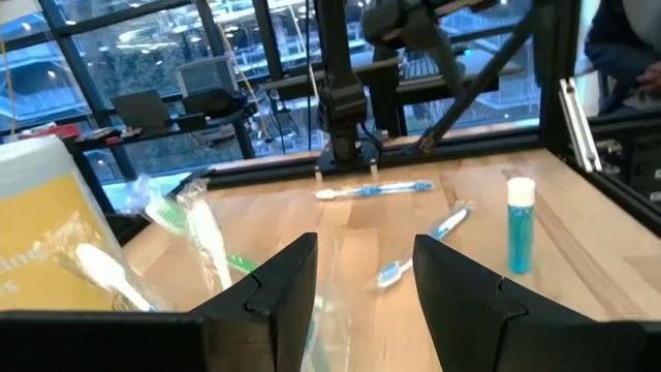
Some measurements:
1. camera to the bottle located at 521,229 longer than camera to pixel 66,44? Write 1 for yes and 0 for no.
0
2. Depth of pixel 51,70 from the viewer (millimeters)?
3424
3. Which sits further from the lens, pixel 116,217 or pixel 631,221?
pixel 116,217
